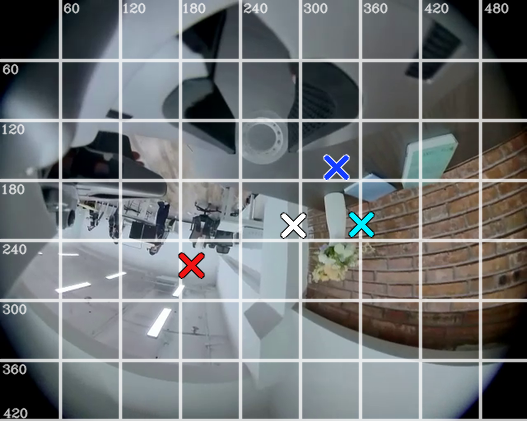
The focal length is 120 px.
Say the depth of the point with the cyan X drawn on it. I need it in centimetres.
roughly 52.3 centimetres
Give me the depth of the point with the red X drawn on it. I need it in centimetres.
roughly 453.3 centimetres
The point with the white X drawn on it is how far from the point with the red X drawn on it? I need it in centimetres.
roughly 537.2 centimetres
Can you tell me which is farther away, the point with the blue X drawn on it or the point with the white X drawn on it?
the point with the white X drawn on it
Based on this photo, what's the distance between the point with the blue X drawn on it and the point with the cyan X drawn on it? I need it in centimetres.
roughly 38.0 centimetres
